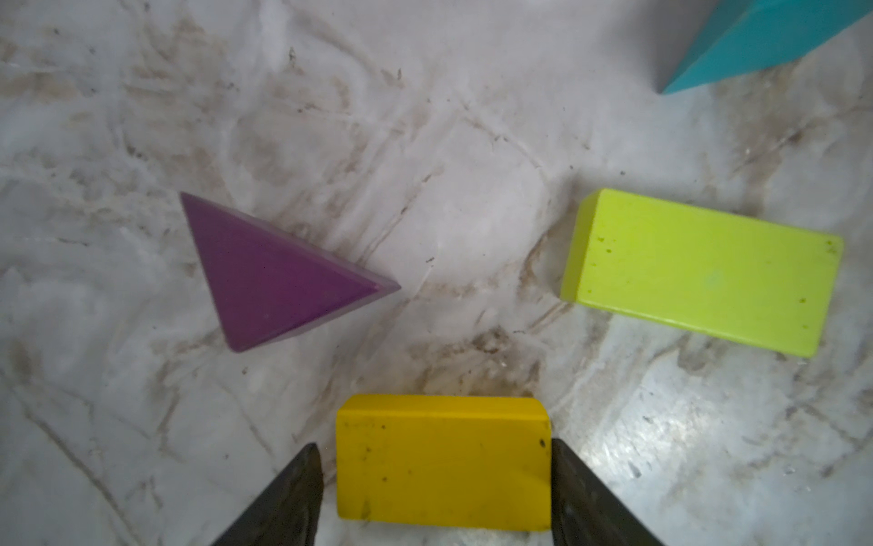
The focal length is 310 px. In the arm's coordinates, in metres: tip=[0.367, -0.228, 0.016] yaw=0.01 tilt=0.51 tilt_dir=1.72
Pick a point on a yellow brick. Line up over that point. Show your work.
Yellow brick: at (438, 459)
Spot straight below the gripper: (433, 456)
Error right in the picture ≈ 0.002 m
Error up in the picture ≈ 0.006 m
Picture right, in the arm's axes = (cos(yaw), sin(yaw)) = (cos(0.01), sin(0.01)) = (1.000, 0.010)
Picture up, in the arm's axes = (-sin(yaw), cos(yaw)) = (-0.010, 1.000)
Move = error right × picture right + error up × picture up = 0.002 × (1.000, 0.010) + 0.006 × (-0.010, 1.000) = (0.002, 0.006) m
Target = tip + move = (0.367, -0.228) + (0.002, 0.006) = (0.369, -0.222) m
Length of the move = √(0.002² + 0.006²) = 0.006 m
Lined up before moving (within 0.02 m)? 0.006 < 0.02, so yes
